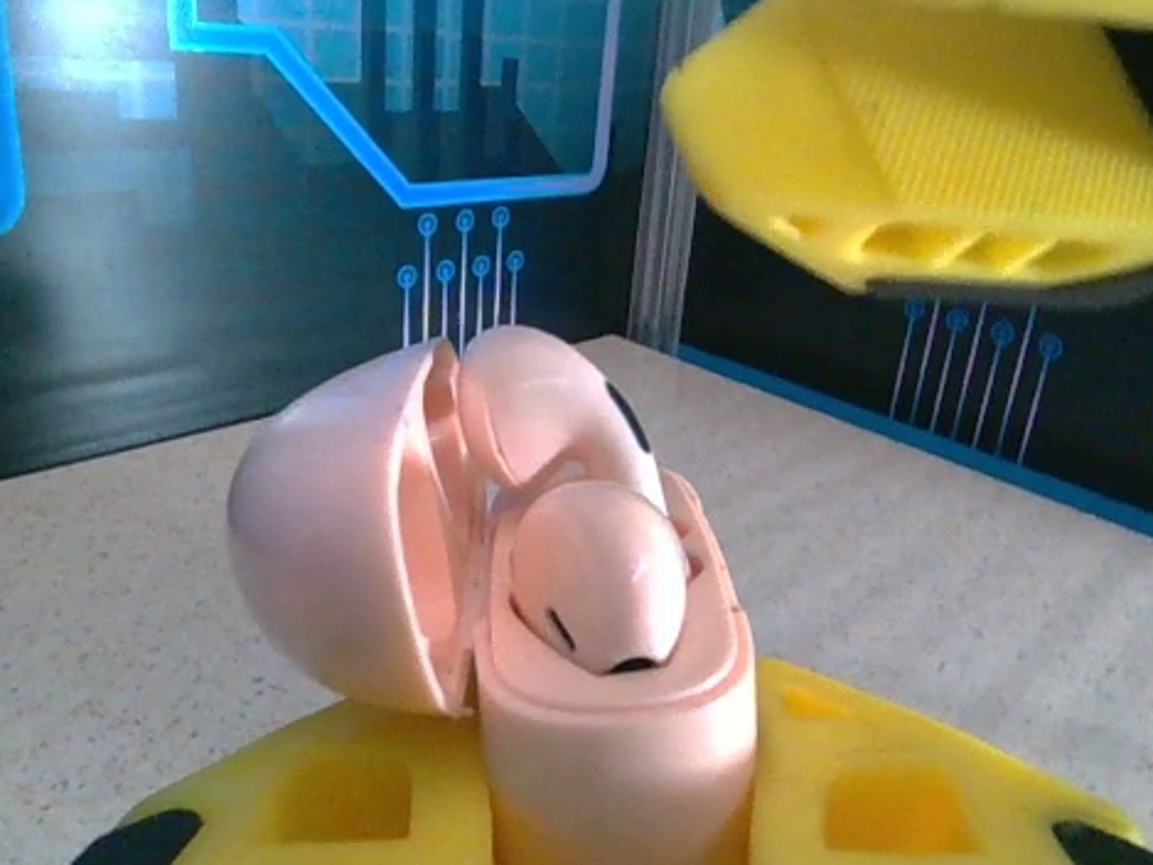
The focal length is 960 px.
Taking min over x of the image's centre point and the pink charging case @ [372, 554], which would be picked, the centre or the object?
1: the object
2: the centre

1

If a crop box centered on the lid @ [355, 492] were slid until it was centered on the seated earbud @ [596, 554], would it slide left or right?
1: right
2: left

1

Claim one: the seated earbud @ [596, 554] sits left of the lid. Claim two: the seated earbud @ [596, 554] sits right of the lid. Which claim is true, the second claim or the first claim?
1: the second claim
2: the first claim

1

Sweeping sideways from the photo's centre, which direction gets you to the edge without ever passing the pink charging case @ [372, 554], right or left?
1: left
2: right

2

